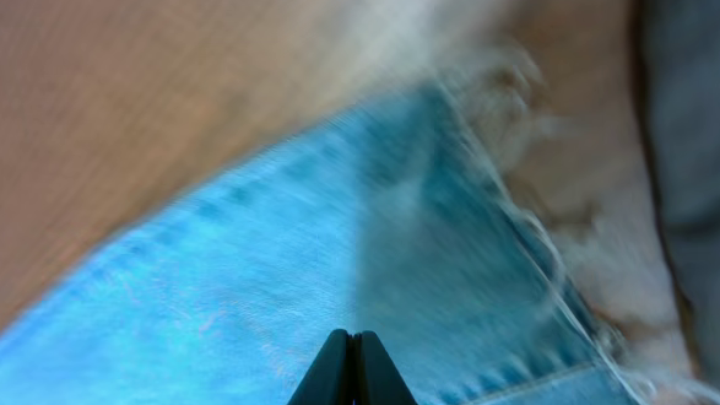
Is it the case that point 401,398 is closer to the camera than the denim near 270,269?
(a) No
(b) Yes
(b) Yes
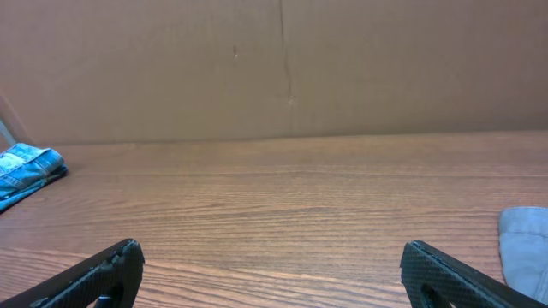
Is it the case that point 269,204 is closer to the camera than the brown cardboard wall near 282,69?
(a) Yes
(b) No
(a) Yes
